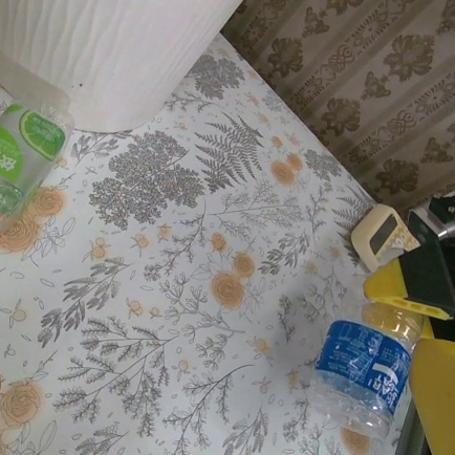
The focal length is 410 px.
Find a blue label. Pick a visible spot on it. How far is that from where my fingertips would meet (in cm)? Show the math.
Where the fingertips would meet: at (201, 364), depth ≈ 9.4 cm
Blue label: at (359, 352), depth ≈ 32.0 cm
Forward = object depth - fingertip depth = 32.0 - 9.4 = 22.6 cm
Right of the fingertips ≈ 12.9 cm
Down from the fingertips ≈ 7.5 cm
Distance = sqrt(forward^2 + right^2 + down^2) = sqrt(22.6^2 + 12.9^2 + 7.5^2) = 27.1 cm
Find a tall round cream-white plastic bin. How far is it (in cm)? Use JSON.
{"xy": [100, 40], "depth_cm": 33.7}
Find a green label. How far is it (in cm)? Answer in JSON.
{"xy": [41, 134], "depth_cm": 34.6}
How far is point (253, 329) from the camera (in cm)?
42.6
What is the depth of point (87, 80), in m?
0.375
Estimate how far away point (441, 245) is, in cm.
32.4
